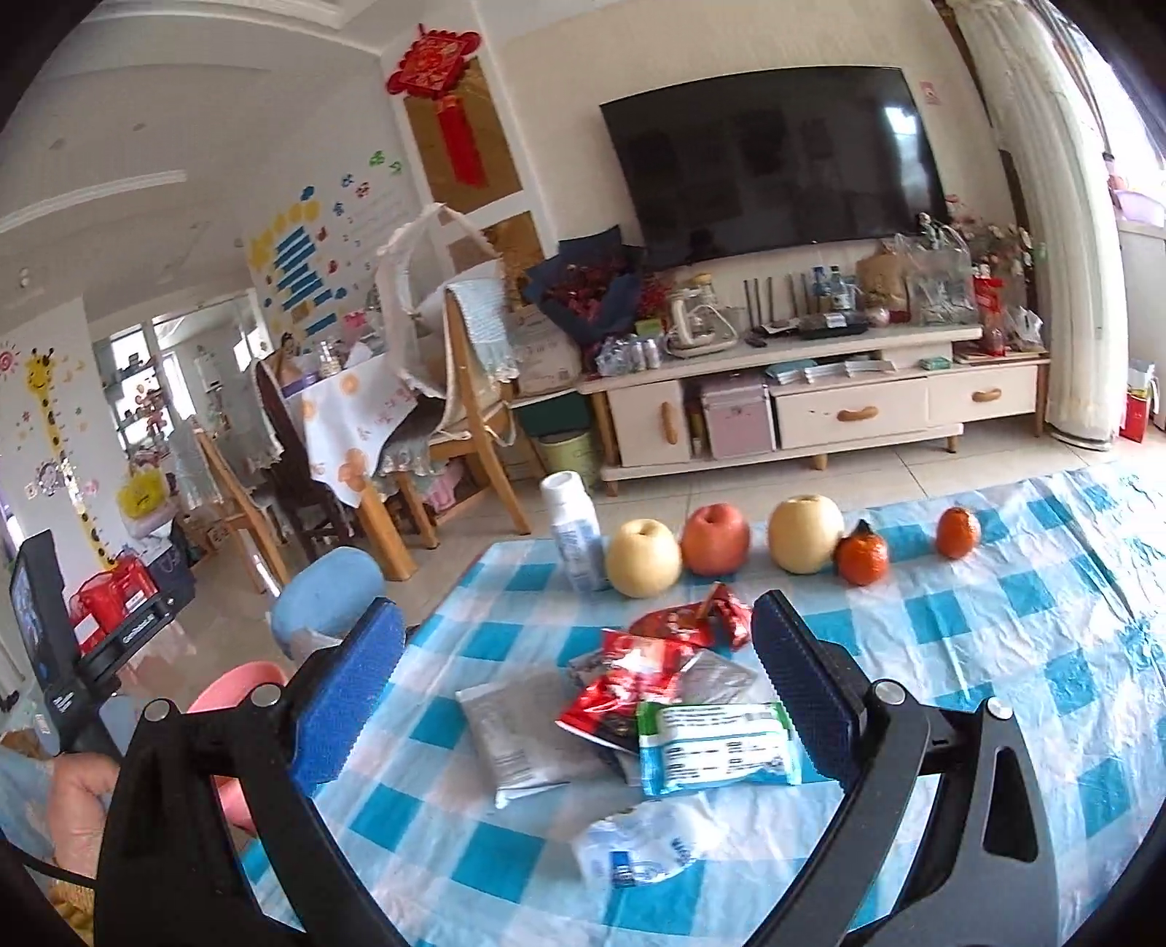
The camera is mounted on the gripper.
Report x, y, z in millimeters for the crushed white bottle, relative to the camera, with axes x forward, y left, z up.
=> (447, 3, -35)
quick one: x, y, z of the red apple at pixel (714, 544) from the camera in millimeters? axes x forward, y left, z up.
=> (422, -136, -68)
